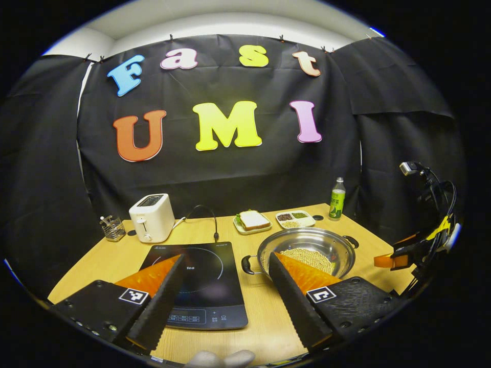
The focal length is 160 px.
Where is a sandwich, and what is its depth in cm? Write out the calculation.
Pixel: (253, 221)
Opposite edges: (238, 222), (265, 217)
Size in pixels = sqrt((265 - 238)^2 + (222 - 217)^2) = 27 px
Physical size: about 11.3 cm
Distance = focal length * physical size / size in pixels = 160 * 11.3 / 27 = 67.0 cm
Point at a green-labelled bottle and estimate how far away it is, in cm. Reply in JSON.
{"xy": [337, 199], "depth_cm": 54.6}
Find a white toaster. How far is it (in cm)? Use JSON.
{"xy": [152, 217], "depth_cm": 51.9}
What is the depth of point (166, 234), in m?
0.585
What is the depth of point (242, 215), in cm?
68.3
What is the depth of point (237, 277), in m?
0.326
